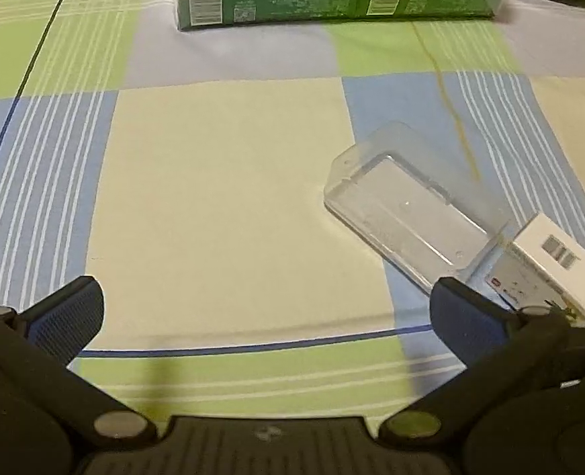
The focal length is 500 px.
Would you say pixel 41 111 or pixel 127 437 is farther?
pixel 41 111

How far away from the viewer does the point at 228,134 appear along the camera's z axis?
281mm

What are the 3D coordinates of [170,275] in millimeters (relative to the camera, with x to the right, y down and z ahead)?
(-57, 19, 232)

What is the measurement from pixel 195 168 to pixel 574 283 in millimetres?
200

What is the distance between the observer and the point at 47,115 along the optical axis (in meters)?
0.28

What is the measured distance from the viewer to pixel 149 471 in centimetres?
5.5

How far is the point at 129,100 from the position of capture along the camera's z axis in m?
0.29

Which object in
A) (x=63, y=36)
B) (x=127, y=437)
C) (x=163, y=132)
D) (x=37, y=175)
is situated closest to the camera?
(x=127, y=437)

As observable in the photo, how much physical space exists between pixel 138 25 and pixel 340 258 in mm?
229

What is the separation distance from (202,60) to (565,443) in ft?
1.02

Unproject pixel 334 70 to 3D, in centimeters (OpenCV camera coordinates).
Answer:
(2.9, -11.0, 31.7)

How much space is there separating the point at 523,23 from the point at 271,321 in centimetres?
33.8

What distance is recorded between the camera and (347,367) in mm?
216

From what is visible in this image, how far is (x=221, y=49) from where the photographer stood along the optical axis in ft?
1.05

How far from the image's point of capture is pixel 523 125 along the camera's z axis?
304 millimetres

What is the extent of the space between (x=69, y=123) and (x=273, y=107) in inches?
4.94

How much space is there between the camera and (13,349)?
0.08 metres

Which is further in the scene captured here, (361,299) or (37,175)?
(37,175)

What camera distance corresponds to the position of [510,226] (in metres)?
0.26

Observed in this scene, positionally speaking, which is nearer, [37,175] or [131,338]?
[131,338]

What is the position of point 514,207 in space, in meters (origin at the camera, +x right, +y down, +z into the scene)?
(0.127, -0.014, 0.268)

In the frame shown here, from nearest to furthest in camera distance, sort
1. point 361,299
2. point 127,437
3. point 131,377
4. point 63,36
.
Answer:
point 127,437
point 131,377
point 361,299
point 63,36

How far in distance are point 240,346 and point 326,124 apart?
143mm
